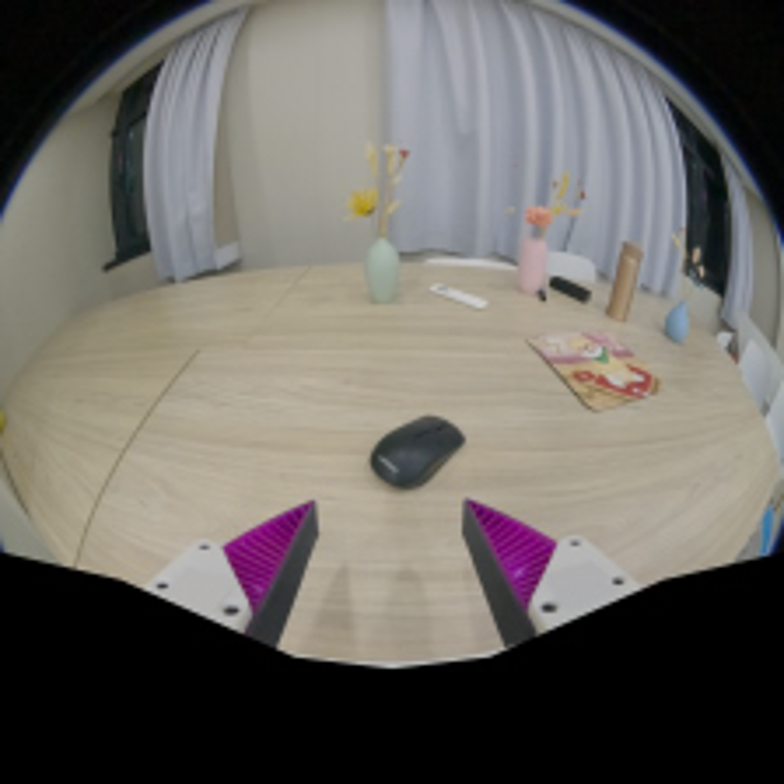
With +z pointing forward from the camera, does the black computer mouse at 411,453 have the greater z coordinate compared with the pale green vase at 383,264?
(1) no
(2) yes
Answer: (1)
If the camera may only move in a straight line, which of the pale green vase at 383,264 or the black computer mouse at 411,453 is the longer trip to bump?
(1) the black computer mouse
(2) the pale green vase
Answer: (2)
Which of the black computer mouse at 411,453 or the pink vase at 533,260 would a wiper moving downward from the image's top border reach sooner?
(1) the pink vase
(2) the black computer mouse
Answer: (1)
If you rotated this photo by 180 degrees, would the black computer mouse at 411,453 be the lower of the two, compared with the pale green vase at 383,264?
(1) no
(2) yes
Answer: (1)
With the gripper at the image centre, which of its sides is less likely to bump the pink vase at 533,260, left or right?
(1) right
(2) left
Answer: (2)
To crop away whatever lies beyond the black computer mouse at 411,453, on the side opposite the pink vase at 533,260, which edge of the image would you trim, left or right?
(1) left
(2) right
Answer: (1)
